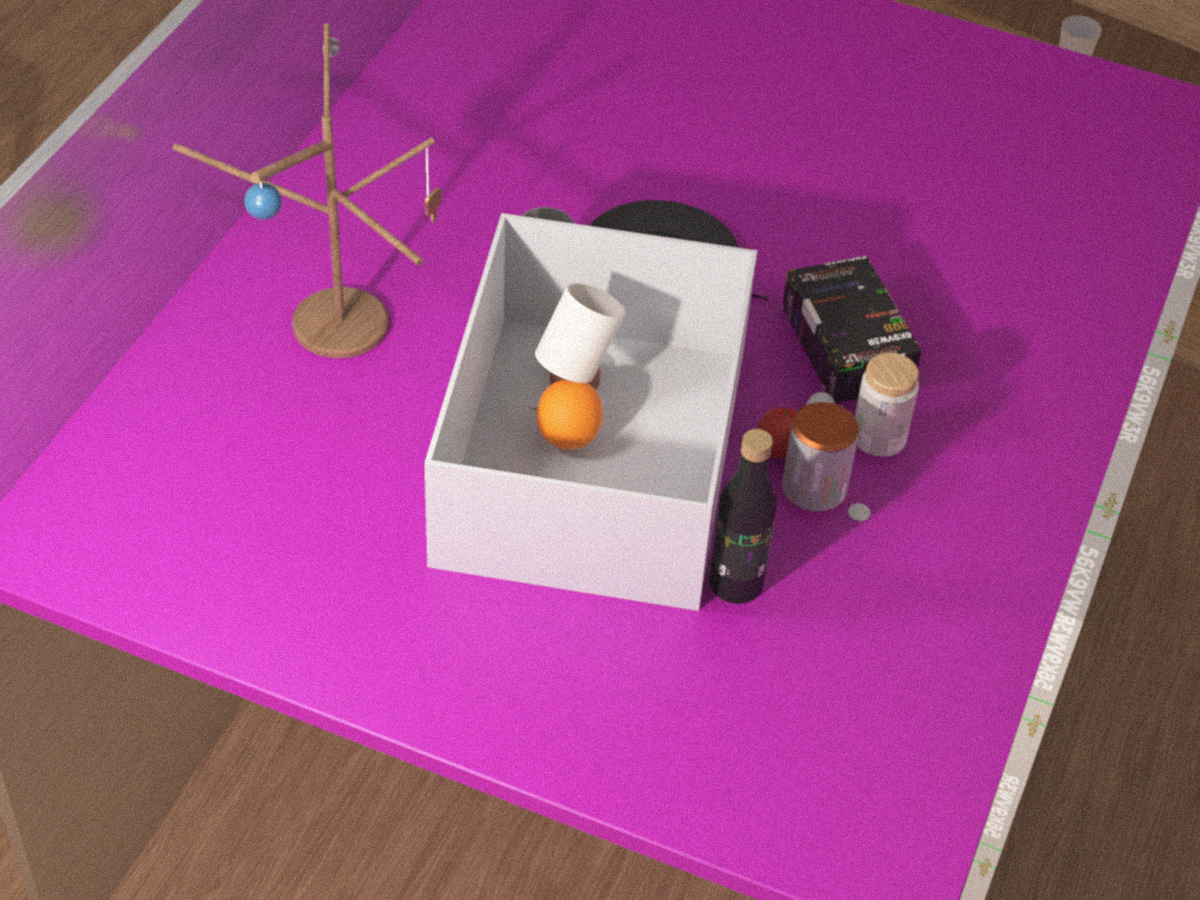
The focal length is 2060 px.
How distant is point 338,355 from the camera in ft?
8.066

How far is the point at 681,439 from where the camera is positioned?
239.7cm

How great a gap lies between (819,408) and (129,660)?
103.7 centimetres

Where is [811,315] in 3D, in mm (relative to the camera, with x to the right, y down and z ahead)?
(253, -161, 2460)

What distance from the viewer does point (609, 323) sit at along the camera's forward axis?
2.313 meters

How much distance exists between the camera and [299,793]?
3080 millimetres

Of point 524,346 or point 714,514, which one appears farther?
point 524,346

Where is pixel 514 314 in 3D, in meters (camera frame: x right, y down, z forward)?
(-0.104, -0.165, 2.507)

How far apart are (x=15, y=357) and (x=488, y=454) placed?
0.534 meters

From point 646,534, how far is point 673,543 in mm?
30

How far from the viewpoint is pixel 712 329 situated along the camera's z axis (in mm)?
2470

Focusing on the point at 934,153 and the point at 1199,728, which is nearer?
the point at 934,153

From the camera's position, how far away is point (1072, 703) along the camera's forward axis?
128.16 inches

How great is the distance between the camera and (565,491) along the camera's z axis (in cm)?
212.6

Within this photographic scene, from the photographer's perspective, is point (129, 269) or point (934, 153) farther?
point (934, 153)

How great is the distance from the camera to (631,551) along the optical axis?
2.178m

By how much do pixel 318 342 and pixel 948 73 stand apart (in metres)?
1.017
